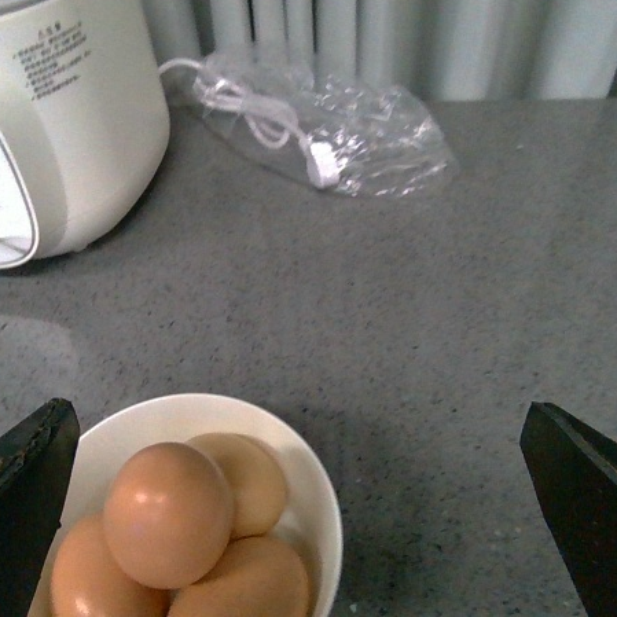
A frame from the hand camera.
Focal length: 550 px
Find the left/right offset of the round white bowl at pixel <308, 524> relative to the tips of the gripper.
1.5 centimeters to the right.

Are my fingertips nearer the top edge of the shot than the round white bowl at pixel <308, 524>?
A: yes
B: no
A

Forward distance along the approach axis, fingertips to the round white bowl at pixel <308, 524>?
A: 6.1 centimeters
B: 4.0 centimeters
A

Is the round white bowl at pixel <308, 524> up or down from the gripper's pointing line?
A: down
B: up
A

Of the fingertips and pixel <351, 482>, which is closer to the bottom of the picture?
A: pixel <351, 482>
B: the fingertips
A

